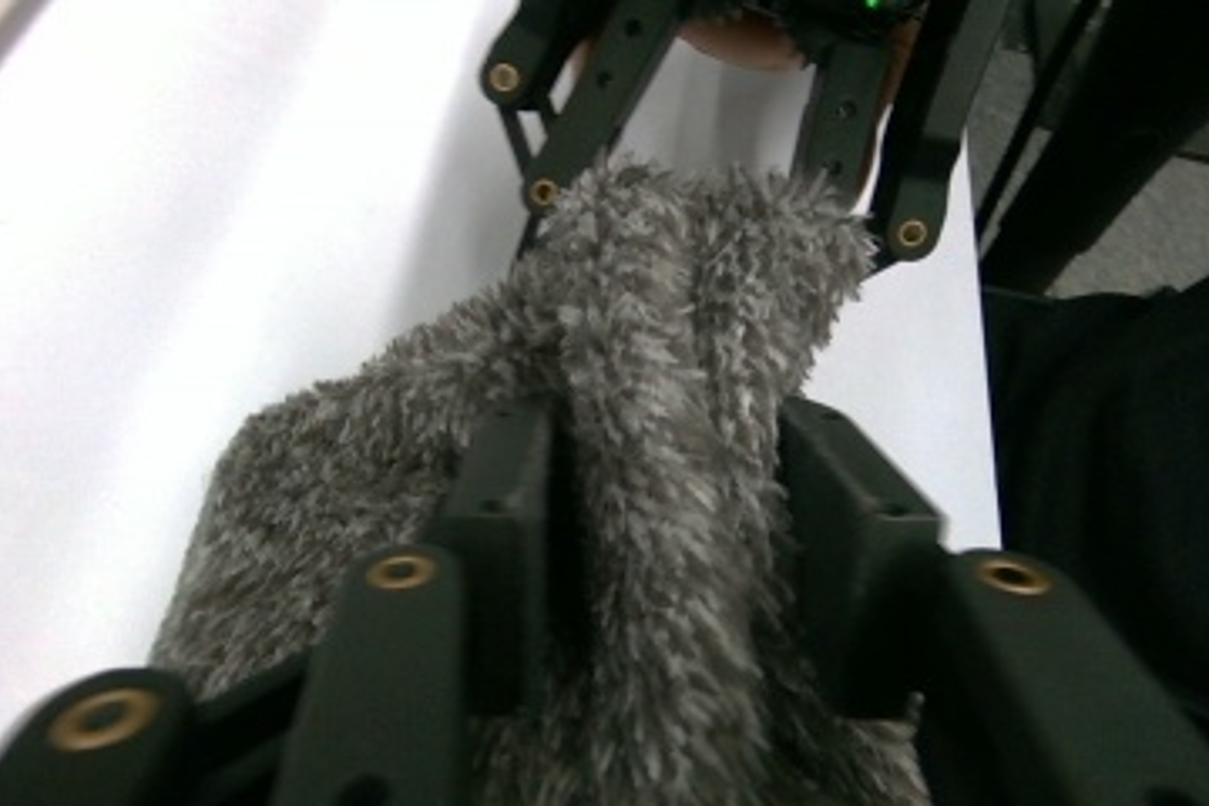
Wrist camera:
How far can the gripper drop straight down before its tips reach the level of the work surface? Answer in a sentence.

I'd estimate 74 mm.

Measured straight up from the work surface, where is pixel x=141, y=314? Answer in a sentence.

Its height is 0 mm.

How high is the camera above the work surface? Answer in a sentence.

The camera is at 181 mm.

